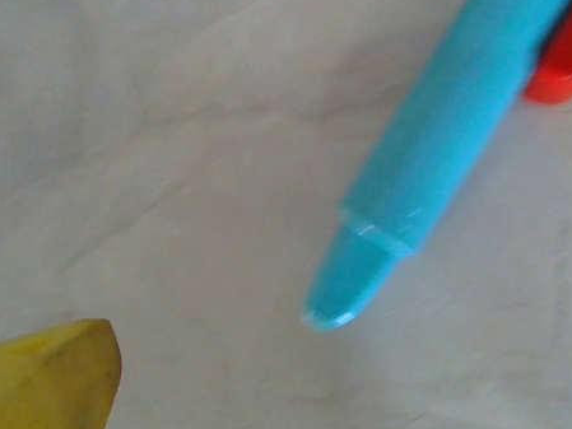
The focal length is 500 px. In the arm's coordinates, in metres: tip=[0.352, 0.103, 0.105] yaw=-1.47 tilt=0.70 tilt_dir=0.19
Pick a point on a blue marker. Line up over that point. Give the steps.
Blue marker: at (492, 68)
Going straight down, the gripper lands at: (384, 312)
Offset right in the picture ≈ 0.038 m
Offset up in the picture ≈ 0.078 m
Picture right, in the arm's axes = (cos(yaw), sin(yaw)) = (cos(-1.47), sin(-1.47)) = (0.101, -0.995)
Picture up, in the arm's axes = (-sin(yaw), cos(yaw)) = (0.995, 0.101)
Move = offset right * picture right + offset up * picture up = 0.038 * (0.101, -0.995) + 0.078 * (0.995, 0.101) = (0.081, -0.030) m
New position = tip + move = (0.352, 0.103) + (0.081, -0.030) = (0.433, 0.073) m
Distance to move = sqrt(0.081^2 + (-0.030)^2) = 0.086 m
Lined up before the move (within 0.02 m)? 0.086 >= 0.02, so no
